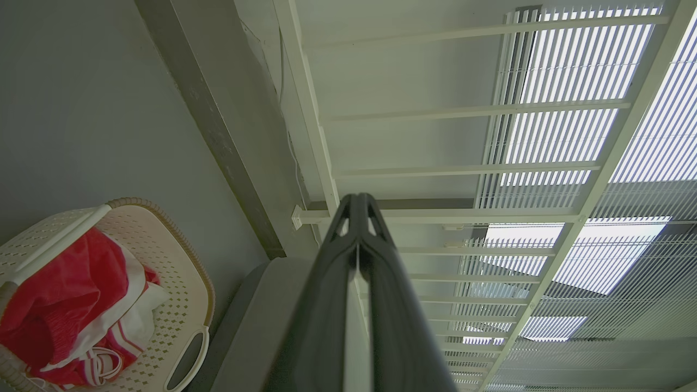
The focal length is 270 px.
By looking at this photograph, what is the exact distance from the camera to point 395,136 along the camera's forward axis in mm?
1075

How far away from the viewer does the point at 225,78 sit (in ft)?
2.14

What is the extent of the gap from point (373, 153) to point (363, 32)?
0.47m

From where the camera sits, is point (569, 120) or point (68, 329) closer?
point (68, 329)

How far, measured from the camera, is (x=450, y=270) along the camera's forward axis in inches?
51.14

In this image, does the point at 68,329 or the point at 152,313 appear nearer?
the point at 68,329

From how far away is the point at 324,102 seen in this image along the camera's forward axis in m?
1.01

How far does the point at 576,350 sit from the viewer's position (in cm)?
168.0

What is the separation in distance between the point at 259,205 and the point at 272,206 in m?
0.06

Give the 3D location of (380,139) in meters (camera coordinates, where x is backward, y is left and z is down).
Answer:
(-1.093, -0.137, -0.199)

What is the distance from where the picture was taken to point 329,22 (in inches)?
31.96

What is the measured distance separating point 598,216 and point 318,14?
135.4cm

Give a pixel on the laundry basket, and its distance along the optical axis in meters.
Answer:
(179, 283), 0.484 meters

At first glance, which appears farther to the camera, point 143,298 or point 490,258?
point 490,258

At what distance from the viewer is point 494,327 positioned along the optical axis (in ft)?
4.67

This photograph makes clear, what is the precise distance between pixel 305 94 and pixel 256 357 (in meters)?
0.64

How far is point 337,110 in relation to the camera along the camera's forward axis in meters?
1.03

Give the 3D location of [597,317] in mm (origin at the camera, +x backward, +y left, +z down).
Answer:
(-1492, -1484, 769)
